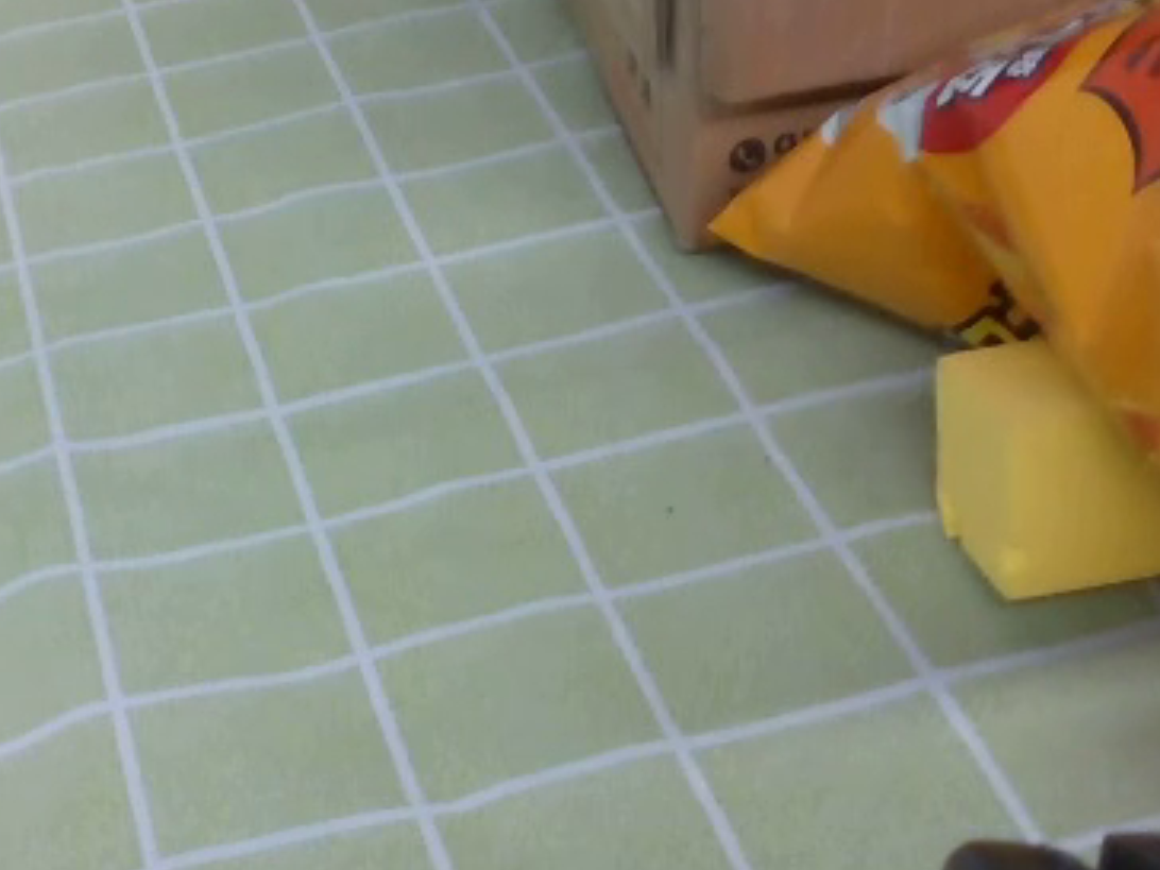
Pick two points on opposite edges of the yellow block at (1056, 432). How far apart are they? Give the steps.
True size ≈ 4.7 cm
Edges: (1041, 341), (1082, 589)
Size in the image = √((1082 - 1041)² + (589 - 341)²) = 251 px
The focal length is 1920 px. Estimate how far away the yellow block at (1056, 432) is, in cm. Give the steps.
Depth = focal length · true size / size in the image = 1920 · 4.7 / 251 = 36.0 cm
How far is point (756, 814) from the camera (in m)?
0.339
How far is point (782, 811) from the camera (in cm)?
33.9
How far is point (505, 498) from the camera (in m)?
0.408
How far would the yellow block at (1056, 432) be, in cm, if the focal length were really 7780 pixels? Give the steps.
Depth = focal length · true size / size in the image = 7780 · 4.7 / 251 = 145.7 cm
